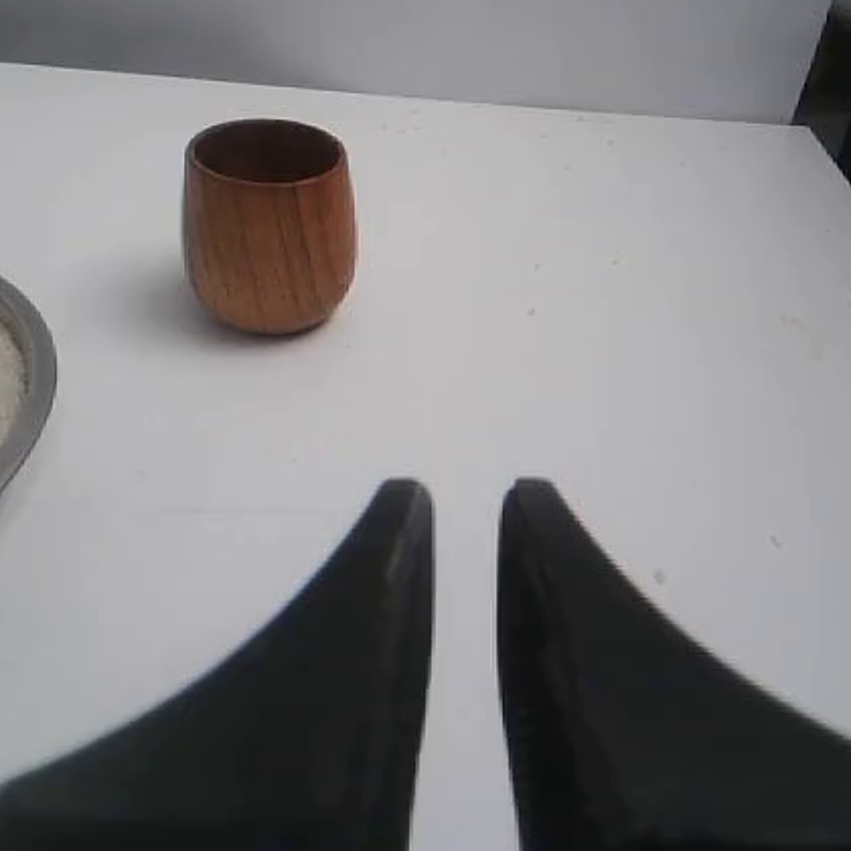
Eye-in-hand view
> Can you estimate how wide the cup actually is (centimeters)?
Approximately 7.3 cm.
